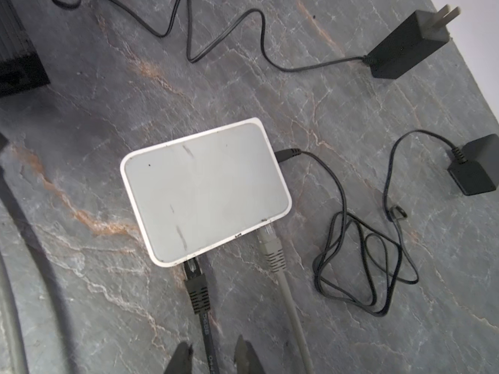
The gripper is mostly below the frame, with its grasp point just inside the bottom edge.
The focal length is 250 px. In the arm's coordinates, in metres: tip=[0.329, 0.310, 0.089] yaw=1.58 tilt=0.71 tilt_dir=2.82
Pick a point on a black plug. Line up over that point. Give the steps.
Black plug: pixel (195, 274)
Spot straight below the gripper: (179, 317)
Offset right in the image ~ 0.008 m
Offset up in the image ~ 0.027 m
Image right, in the arm's axes = (cos(yaw), sin(yaw)) = (cos(1.58), sin(1.58)) = (-0.009, 1.000)
Image up, in the arm's axes = (-sin(yaw), cos(yaw)) = (-1.000, -0.009)
Move = offset right * image right + offset up * image up = 0.008 * (-0.009, 1.000) + 0.027 * (-1.000, -0.009) = (-0.027, 0.008) m
New position = tip + move = (0.329, 0.310) + (-0.027, 0.008) = (0.302, 0.318) m
Distance to move = sqrt((-0.027)**2 + 0.008**2) = 0.028 m
Lined up before moving (within 0.02 m)? 0.028 >= 0.02, so no
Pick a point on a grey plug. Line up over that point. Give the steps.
Grey plug: pixel (270, 246)
Spot straight below the gripper: (179, 317)
Offset right in the image ~ 0.061 m
Offset up in the image ~ 0.044 m
Image right, in the arm's axes = (cos(yaw), sin(yaw)) = (cos(1.58), sin(1.58)) = (-0.009, 1.000)
Image up, in the arm's axes = (-sin(yaw), cos(yaw)) = (-1.000, -0.009)
Move = offset right * image right + offset up * image up = 0.061 * (-0.009, 1.000) + 0.044 * (-1.000, -0.009) = (-0.045, 0.061) m
New position = tip + move = (0.329, 0.310) + (-0.045, 0.061) = (0.284, 0.371) m
Distance to move = sqrt((-0.045)**2 + 0.061**2) = 0.076 m
Lined up before moving (within 0.02 m)? 0.076 >= 0.02, so no
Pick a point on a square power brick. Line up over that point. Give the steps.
Square power brick: pixel (479, 164)
Spot straight below the gripper: (179, 317)
Offset right in the image ~ 0.280 m
Offset up in the image ~ 0.119 m
Image right, in the arm's axes = (cos(yaw), sin(yaw)) = (cos(1.58), sin(1.58)) = (-0.009, 1.000)
Image up, in the arm's axes = (-sin(yaw), cos(yaw)) = (-1.000, -0.009)
Move = offset right * image right + offset up * image up = 0.280 * (-0.009, 1.000) + 0.119 * (-1.000, -0.009) = (-0.122, 0.279) m
New position = tip + move = (0.329, 0.310) + (-0.122, 0.279) = (0.207, 0.589) m
Distance to move = sqrt((-0.122)**2 + 0.279**2) = 0.305 m
Lined up before moving (within 0.02 m)? 0.305 >= 0.02, so no
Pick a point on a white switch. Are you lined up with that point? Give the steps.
White switch: pixel (207, 192)
Spot straight below the gripper: (179, 317)
Offset right in the image ~ 0.013 m
Offset up in the image ~ 0.075 m
Image right, in the arm's axes = (cos(yaw), sin(yaw)) = (cos(1.58), sin(1.58)) = (-0.009, 1.000)
Image up, in the arm's axes = (-sin(yaw), cos(yaw)) = (-1.000, -0.009)
Move = offset right * image right + offset up * image up = 0.013 * (-0.009, 1.000) + 0.075 * (-1.000, -0.009) = (-0.075, 0.012) m
New position = tip + move = (0.329, 0.310) + (-0.075, 0.012) = (0.254, 0.322) m
Distance to move = sqrt((-0.075)**2 + 0.012**2) = 0.076 m
Lined up (within 0.02 m)? 0.076 >= 0.02, so no
